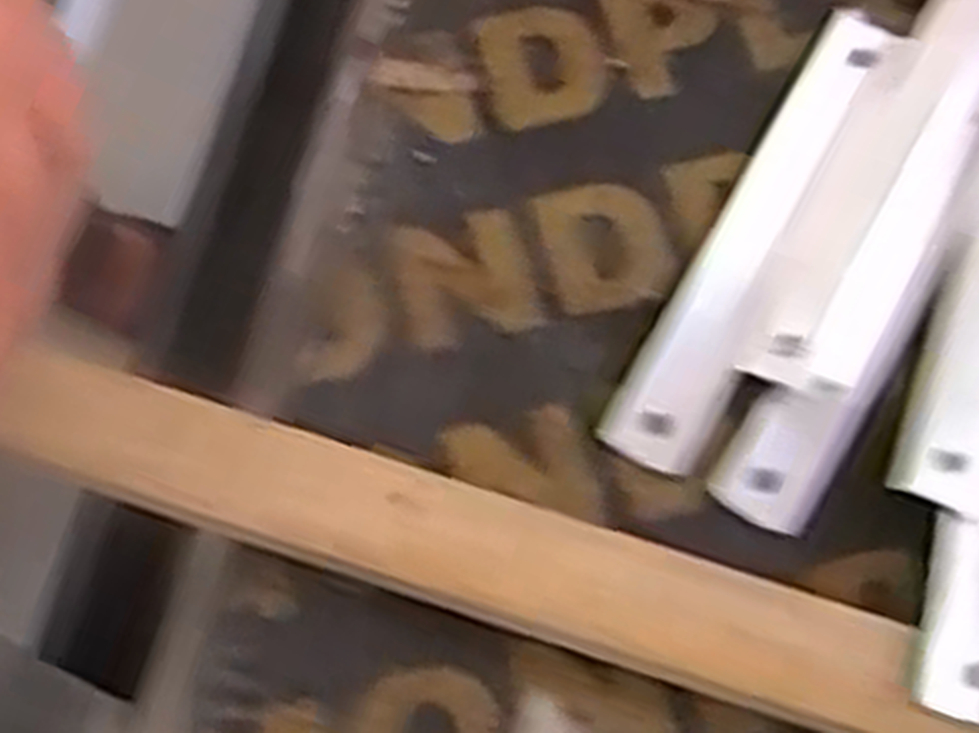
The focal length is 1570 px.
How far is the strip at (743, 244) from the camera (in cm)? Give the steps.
Edge pixels: (880, 28), (634, 464)
Real size ≈ 12.8 cm
Apparent size = sqrt((880 - 634)^2 + (464 - 28)^2) = 501 px
Depth = focal length * real size / apparent size = 1570 * 12.8 / 501 = 40.1 cm
